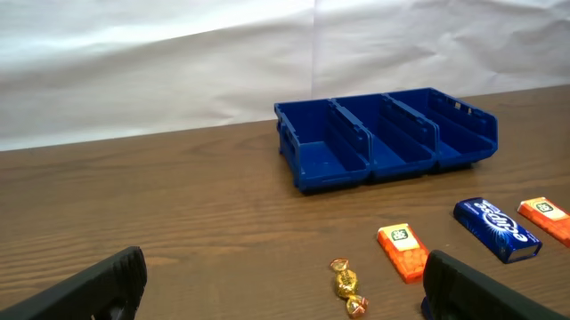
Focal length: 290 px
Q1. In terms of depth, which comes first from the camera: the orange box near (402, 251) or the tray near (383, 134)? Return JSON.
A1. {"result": "orange box"}

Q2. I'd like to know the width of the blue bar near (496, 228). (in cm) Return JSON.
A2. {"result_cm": 4.0}

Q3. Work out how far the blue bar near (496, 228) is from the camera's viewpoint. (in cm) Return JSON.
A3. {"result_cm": 29.9}

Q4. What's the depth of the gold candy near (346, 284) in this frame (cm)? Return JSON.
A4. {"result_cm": 26.8}

